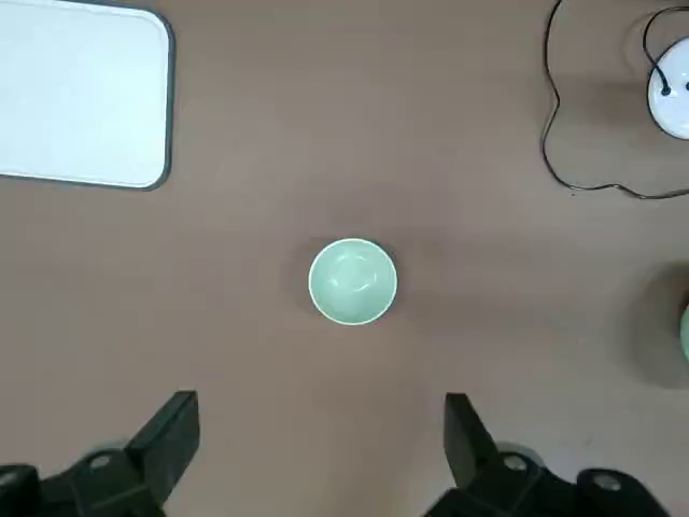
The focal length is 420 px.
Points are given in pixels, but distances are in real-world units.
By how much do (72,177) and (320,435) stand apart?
534mm

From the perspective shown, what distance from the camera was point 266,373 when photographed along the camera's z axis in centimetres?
64.4

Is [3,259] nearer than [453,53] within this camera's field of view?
No

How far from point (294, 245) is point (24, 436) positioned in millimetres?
535

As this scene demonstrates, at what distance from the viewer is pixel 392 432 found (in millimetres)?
656

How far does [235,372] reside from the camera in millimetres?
644

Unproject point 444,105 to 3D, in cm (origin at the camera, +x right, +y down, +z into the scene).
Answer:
(13.7, -22.4, 58.4)

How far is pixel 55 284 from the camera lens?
2.053ft

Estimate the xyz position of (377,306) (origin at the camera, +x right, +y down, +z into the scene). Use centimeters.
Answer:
(4.4, 5.9, 58.9)

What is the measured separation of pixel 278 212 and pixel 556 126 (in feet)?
1.358

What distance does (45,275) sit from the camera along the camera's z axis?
2.046ft

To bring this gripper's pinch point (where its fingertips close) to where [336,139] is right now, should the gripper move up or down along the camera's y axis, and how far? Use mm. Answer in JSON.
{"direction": "up", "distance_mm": 228}

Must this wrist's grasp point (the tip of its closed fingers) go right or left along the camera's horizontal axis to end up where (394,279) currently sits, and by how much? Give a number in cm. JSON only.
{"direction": "right", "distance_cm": 7.5}

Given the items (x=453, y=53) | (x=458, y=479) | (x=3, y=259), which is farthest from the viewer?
(x=3, y=259)

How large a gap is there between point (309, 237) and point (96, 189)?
319 mm

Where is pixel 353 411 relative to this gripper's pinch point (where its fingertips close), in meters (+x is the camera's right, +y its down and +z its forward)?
(0.020, 0.180, 0.496)

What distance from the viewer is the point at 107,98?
581 mm

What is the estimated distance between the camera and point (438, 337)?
633mm

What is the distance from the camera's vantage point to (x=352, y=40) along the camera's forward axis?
57.2 cm

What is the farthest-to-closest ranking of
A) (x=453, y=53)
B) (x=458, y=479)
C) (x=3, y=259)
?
1. (x=3, y=259)
2. (x=453, y=53)
3. (x=458, y=479)

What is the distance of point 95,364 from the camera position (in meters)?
0.644

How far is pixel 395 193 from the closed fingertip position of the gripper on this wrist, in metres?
0.479

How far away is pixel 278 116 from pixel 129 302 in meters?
0.355

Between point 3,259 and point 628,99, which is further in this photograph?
point 3,259

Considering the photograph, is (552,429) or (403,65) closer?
(403,65)

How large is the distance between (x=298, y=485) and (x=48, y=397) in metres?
0.419

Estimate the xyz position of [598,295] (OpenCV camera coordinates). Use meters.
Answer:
(0.377, 0.047, 0.621)
